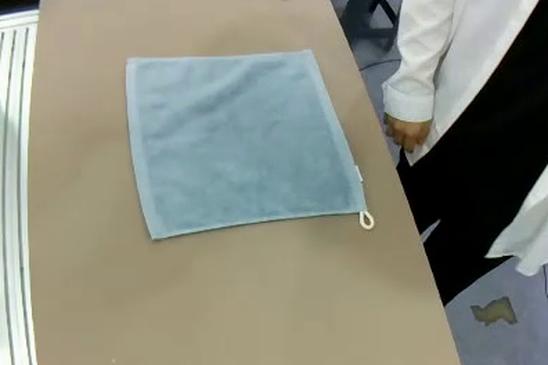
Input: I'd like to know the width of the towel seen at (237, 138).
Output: 35.1 centimeters
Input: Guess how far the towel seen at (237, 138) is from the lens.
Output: 78.5 centimeters
